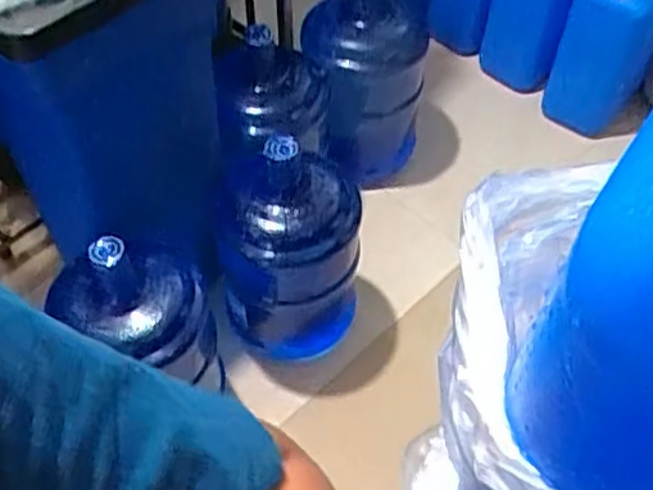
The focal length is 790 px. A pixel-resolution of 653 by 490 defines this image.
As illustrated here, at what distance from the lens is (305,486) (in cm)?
32.0

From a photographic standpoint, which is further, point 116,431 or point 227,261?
point 227,261

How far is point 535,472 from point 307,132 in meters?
1.220

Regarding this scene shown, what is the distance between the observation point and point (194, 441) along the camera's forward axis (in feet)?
0.906

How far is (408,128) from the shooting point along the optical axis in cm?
177.0

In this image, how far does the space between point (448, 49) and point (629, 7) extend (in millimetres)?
464

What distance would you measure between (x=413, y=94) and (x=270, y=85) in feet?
0.979

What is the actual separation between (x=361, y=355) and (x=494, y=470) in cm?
142.5

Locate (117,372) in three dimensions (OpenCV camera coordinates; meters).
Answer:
(-0.071, 0.043, 0.265)

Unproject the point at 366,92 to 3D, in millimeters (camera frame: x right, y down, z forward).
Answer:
(80, -308, 1600)

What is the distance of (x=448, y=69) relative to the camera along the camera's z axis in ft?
7.439

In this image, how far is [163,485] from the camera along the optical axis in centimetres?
26.3

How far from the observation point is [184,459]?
0.883 feet

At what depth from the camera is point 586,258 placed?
0.212 meters

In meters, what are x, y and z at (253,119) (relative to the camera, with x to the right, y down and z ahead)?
(-0.142, -0.244, 1.529)

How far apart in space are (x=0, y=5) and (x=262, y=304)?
25.95 inches

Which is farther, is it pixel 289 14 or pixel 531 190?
pixel 289 14

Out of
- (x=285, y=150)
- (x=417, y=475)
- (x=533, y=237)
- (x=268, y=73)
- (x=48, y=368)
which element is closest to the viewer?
(x=48, y=368)

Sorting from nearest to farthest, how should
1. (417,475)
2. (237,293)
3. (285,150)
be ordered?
(417,475), (285,150), (237,293)

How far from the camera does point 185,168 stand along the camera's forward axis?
1427 millimetres

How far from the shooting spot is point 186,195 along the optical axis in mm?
1435

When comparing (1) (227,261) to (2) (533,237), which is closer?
(2) (533,237)

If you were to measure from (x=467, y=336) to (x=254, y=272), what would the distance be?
1046 mm
